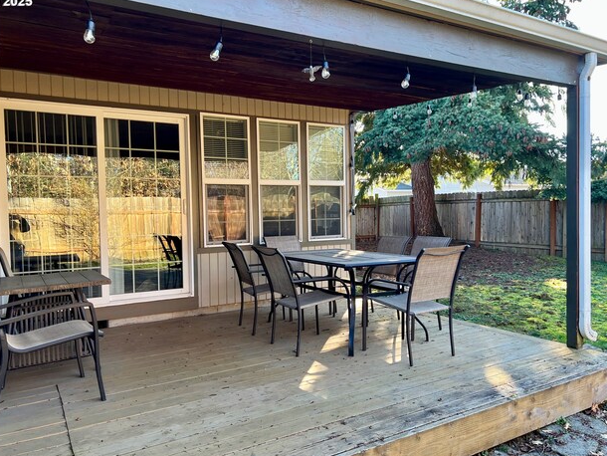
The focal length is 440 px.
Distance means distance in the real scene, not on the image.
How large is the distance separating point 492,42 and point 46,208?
155 inches

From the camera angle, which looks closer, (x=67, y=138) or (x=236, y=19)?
(x=236, y=19)

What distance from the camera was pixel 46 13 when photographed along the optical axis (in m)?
2.66

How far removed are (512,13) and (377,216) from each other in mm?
9763

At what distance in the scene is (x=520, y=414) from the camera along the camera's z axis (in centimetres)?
254

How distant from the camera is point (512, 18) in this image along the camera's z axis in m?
2.88

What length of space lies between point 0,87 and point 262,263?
2.71 m

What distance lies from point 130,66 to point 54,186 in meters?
1.33

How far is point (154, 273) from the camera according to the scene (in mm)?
4511

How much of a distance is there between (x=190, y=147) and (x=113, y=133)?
76 cm

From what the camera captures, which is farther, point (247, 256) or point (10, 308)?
point (247, 256)

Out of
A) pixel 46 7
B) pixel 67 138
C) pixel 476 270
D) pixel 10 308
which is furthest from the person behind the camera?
pixel 476 270

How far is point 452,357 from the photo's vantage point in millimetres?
3207

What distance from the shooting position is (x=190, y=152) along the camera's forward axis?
4662mm

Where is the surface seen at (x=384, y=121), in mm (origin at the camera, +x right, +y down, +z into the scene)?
(1752, -2290, 9420)

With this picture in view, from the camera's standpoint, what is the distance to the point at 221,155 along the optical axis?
4871 mm

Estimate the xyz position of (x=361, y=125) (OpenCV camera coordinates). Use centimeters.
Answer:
(144, -252, 1078)

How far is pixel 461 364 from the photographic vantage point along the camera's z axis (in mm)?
3051

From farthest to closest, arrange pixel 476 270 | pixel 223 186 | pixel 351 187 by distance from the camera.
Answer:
pixel 476 270 > pixel 351 187 > pixel 223 186

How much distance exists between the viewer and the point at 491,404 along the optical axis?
2418 millimetres

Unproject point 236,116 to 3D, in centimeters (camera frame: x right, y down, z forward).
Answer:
(-76, -126, 495)

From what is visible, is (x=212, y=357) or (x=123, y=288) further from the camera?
(x=123, y=288)

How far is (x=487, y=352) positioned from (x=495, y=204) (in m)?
7.55
